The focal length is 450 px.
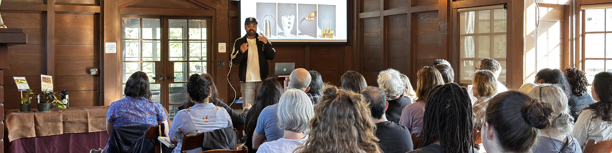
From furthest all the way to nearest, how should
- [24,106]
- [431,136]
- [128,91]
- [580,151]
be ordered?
[24,106] → [128,91] → [580,151] → [431,136]

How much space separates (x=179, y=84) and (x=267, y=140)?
4.25 m

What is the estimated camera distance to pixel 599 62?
18.0ft

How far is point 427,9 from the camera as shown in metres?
6.24

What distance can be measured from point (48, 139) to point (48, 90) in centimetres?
62

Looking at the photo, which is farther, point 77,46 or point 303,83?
point 77,46

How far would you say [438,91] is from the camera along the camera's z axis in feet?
4.98

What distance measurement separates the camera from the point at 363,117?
5.31 feet

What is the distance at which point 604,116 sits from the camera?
2.64m

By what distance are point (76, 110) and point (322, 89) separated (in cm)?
265

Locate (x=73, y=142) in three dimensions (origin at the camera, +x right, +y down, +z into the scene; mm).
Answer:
(-2317, 657, 4492)

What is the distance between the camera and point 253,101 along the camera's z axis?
5.46 m

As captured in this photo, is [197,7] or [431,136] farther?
[197,7]

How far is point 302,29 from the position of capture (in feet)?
22.9

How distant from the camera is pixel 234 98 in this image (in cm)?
667

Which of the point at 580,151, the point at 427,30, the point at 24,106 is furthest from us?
the point at 427,30

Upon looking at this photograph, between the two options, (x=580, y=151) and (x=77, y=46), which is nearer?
(x=580, y=151)

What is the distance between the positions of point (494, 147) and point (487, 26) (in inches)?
185

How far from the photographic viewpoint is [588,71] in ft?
18.3

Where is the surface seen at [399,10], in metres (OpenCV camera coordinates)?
(1.36, -0.96, 6.56)

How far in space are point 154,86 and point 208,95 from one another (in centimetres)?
378

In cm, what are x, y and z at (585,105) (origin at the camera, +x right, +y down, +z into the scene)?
(216, 22, 348)

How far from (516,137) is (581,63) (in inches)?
203
